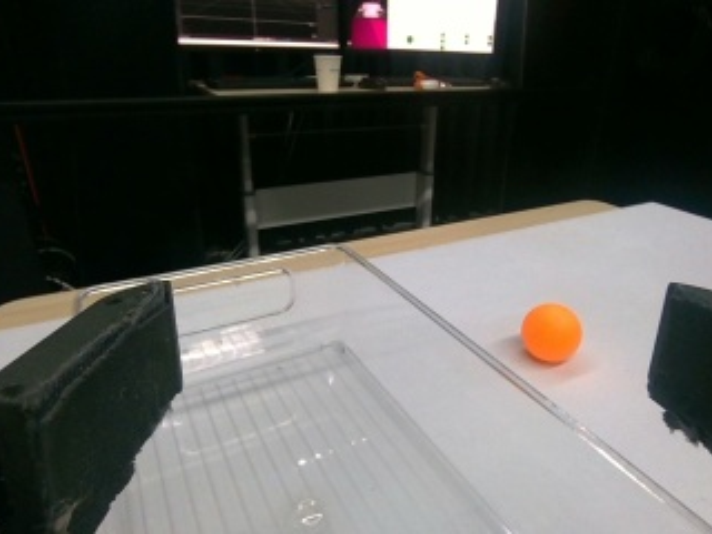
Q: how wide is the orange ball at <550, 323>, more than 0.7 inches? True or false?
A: true
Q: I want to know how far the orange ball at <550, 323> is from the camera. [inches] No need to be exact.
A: 13 inches
